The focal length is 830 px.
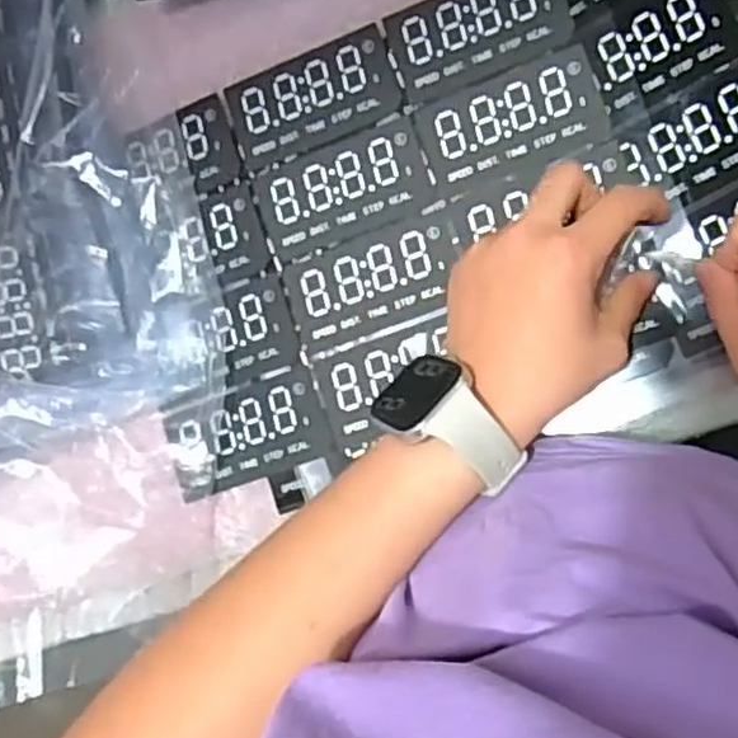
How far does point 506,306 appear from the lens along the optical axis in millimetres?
346

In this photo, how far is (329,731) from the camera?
0.25 metres

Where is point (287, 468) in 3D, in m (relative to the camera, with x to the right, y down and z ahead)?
(-0.042, 0.052, 0.454)

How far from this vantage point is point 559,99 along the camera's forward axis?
405mm

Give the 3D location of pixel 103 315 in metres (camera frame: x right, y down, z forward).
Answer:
(-0.141, -0.029, 0.468)

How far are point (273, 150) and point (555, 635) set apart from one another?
0.29 meters

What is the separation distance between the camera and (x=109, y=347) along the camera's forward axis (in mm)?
468

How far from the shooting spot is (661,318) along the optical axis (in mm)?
398

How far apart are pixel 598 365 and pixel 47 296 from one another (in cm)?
30.2

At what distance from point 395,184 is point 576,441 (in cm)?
16.3

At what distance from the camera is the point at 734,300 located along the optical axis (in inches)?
13.90

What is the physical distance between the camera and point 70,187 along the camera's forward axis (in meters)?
0.46

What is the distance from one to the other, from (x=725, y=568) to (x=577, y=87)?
243 millimetres

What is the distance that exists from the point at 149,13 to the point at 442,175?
0.621ft

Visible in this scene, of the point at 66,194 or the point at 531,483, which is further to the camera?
the point at 66,194

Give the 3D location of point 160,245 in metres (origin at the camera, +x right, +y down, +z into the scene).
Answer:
(-0.110, -0.067, 0.463)

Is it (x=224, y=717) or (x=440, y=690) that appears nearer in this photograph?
(x=440, y=690)

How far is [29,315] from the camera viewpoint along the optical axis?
483 millimetres

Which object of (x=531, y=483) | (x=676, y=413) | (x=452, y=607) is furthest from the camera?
(x=676, y=413)

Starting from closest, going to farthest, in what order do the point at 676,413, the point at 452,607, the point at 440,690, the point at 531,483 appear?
1. the point at 440,690
2. the point at 452,607
3. the point at 531,483
4. the point at 676,413

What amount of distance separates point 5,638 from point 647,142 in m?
0.45

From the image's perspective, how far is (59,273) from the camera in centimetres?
47.3

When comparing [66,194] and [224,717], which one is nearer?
[224,717]
